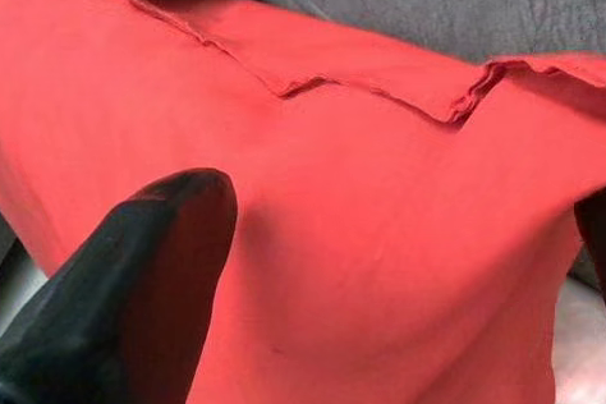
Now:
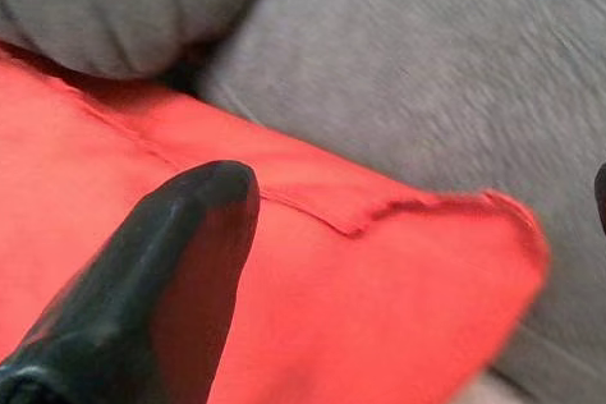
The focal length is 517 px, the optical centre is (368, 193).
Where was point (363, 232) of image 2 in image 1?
[447, 111]
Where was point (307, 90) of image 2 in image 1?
out of view
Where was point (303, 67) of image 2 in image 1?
out of view
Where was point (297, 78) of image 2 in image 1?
out of view
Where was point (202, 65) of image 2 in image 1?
out of view
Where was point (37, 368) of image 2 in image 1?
on the gripper
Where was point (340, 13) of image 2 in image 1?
out of view
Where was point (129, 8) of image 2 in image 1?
out of view
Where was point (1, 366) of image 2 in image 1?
on the gripper
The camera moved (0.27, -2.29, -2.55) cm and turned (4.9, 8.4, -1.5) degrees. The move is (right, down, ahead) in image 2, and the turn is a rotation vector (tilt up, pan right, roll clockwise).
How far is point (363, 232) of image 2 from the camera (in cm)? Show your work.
Same point in image 1: (447, 111)
Lens distortion: small
With the camera's turn undone = (447, 111) rotated by (-4.9, -8.4, 1.5) degrees = (372, 158)
Parallax in y = 158 − 232 = -74 px
Pixels from centre = 158 − 193 = -35 px
Depth = (focal length × move down − pixels from centre × move ahead) ÷ parallax = (517 × (-2.29) − (-35) × (-2.55)) ÷ (-74) = (-1183.93 − 89.25) ÷ (-74) = -1273.18 ÷ (-74) = 17.2 cm
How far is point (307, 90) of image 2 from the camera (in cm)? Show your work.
Same point in image 1: out of view, so can't triangulate
Depth ≈ 20.7 cm
